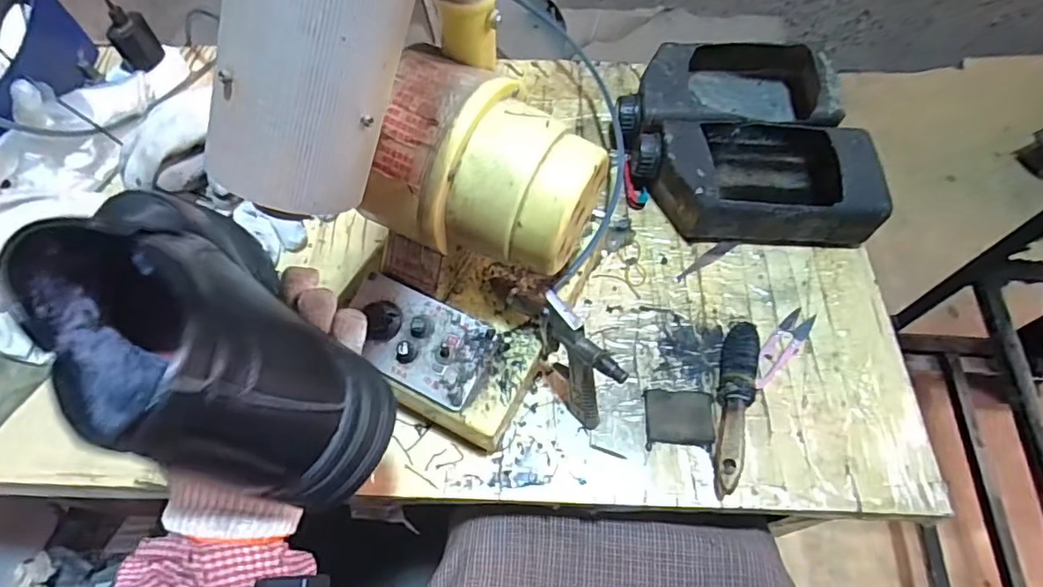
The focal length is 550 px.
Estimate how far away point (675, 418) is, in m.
0.458
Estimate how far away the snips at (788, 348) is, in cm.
49.6
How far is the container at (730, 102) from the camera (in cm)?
59.6
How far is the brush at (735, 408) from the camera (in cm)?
46.0
